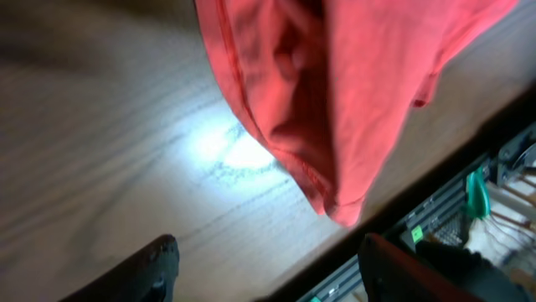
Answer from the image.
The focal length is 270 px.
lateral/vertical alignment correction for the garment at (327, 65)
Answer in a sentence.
The alignment correction needed for the garment in the end effector's frame is 1.2 in to the right and 2.0 in up.
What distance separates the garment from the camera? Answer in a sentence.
Along the camera's viewing axis, the garment is 5.5 in out.
